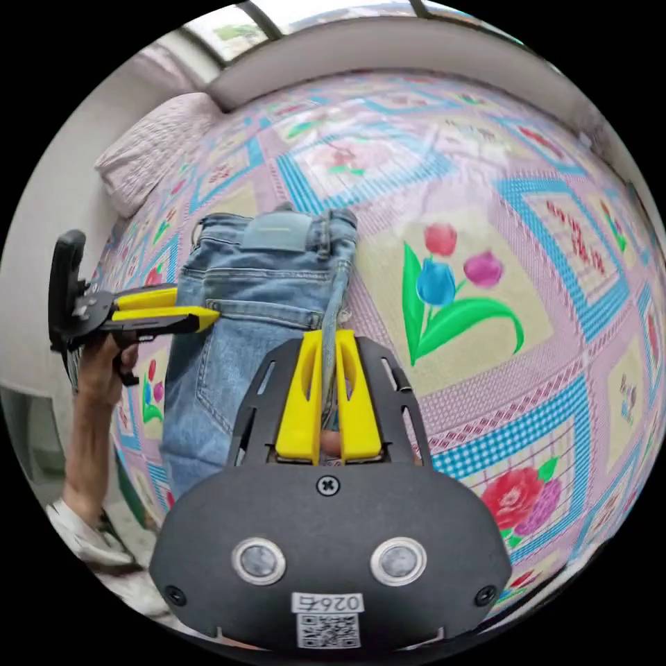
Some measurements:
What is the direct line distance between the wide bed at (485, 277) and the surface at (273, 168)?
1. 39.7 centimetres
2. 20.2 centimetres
1. 39.7 centimetres
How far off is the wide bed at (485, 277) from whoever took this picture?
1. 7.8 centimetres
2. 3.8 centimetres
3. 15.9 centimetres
3. 15.9 centimetres
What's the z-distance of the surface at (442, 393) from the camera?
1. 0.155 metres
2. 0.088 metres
1. 0.155 metres
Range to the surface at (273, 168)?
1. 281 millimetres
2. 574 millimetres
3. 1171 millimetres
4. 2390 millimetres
1. 281 millimetres
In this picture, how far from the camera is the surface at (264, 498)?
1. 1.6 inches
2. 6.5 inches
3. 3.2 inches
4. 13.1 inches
1. 1.6 inches
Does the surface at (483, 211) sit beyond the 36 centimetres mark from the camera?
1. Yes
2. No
2. No
